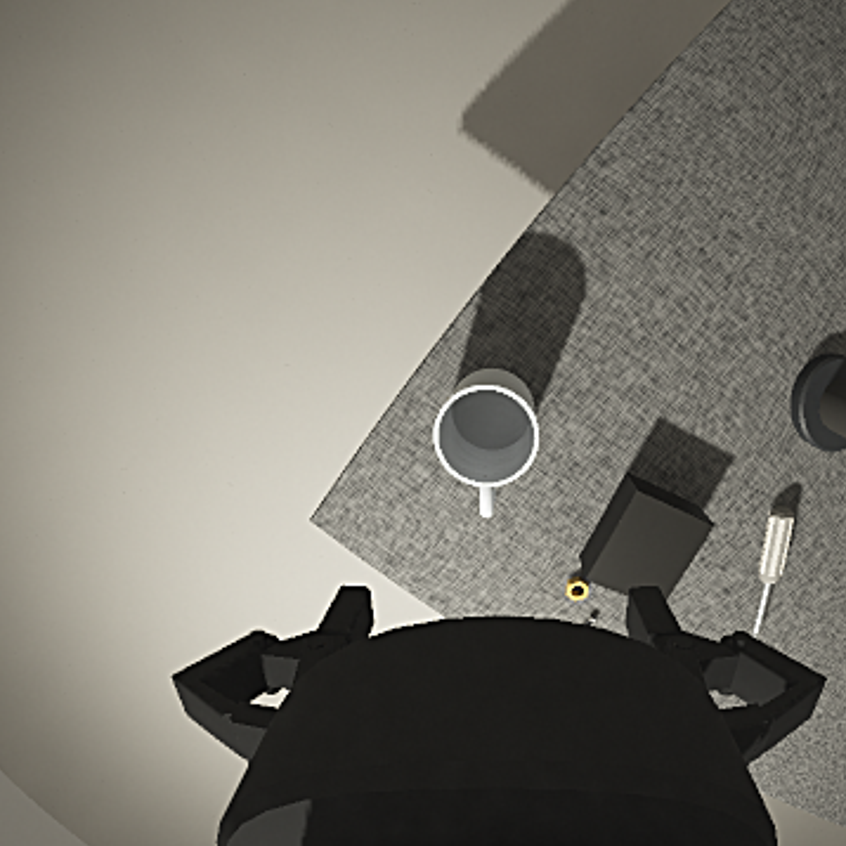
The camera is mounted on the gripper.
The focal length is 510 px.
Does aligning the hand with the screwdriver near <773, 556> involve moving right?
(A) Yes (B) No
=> (A) Yes
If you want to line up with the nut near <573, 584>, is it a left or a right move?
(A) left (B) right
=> (B) right
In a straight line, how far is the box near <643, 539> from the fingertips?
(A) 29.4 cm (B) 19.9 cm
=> (A) 29.4 cm
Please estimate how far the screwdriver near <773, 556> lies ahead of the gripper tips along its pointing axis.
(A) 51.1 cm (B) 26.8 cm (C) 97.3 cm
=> (B) 26.8 cm
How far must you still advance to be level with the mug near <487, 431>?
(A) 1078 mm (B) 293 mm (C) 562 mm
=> (B) 293 mm
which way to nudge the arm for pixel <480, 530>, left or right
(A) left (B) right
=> (A) left
